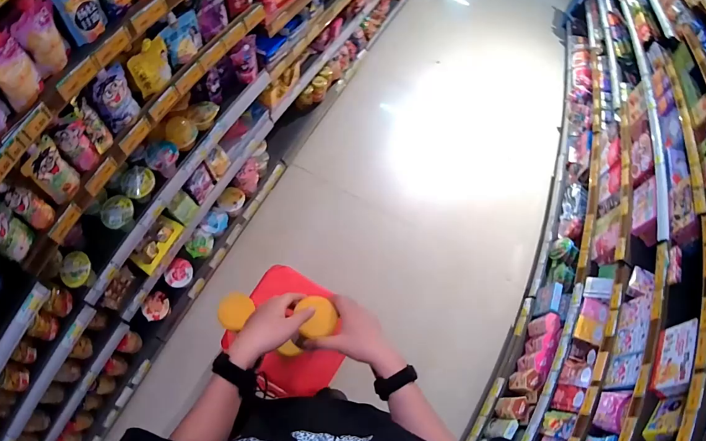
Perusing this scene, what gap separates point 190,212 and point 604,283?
152.3cm

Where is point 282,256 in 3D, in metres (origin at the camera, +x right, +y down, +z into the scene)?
(-0.398, 0.203, 2.120)

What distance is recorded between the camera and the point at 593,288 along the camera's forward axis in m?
1.229

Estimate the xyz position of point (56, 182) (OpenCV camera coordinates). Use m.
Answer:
(-0.528, -0.065, 0.527)

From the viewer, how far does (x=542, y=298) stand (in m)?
1.438

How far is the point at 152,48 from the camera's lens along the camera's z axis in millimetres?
632

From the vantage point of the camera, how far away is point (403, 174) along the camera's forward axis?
2.439 meters

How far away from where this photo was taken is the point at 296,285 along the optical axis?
0.959 meters

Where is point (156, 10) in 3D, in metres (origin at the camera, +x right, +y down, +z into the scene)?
(-0.347, -0.389, 0.550)

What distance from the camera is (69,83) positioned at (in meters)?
0.449

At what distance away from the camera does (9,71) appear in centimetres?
34.6

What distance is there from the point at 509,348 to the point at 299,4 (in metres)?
1.521

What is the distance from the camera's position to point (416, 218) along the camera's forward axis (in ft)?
6.810

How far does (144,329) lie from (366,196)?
146.7 centimetres

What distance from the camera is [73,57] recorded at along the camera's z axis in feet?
1.530

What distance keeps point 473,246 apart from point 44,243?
1761 millimetres

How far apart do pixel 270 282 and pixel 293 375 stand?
263mm

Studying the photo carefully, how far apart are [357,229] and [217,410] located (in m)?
1.792
